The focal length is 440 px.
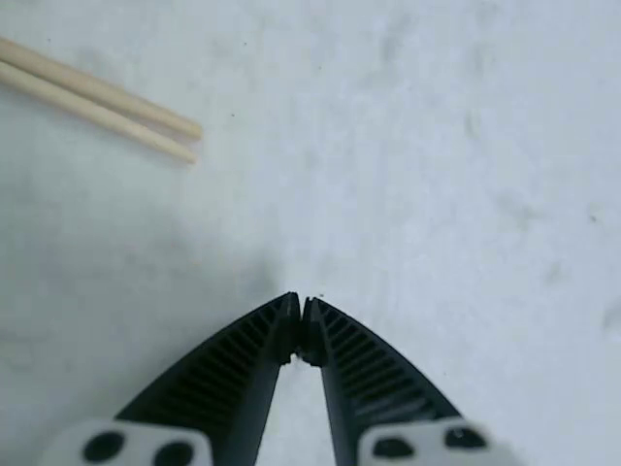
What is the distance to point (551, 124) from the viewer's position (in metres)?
0.180

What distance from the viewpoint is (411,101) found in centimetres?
16.0

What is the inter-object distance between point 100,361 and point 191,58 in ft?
0.309

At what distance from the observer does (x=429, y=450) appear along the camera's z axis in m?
0.073

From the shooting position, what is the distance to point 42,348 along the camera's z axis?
0.403ft

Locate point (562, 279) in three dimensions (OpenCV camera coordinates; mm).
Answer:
(104, 21, 179)

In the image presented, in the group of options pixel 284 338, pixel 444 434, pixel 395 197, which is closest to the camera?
pixel 444 434

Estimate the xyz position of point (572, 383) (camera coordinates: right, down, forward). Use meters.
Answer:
(0.109, 0.064, 0.179)

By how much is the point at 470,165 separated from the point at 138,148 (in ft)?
0.386

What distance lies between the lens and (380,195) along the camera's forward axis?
15.5cm

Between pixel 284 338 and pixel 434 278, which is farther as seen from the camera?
pixel 434 278

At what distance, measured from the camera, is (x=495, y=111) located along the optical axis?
172 mm

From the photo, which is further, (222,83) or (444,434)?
(222,83)

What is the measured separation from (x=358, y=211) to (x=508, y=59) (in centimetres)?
9.0

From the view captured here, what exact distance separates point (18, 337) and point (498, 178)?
168mm

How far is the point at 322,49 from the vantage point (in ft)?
0.494

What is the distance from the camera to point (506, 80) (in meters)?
0.174

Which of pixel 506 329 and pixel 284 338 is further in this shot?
pixel 506 329

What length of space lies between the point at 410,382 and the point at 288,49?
4.33 inches

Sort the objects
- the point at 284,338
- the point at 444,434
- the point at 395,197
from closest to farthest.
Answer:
1. the point at 444,434
2. the point at 284,338
3. the point at 395,197

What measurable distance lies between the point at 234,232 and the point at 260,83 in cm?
4.9

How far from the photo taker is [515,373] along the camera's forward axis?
171 mm

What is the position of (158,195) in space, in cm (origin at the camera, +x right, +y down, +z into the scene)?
(-4.4, -0.9, 13.3)
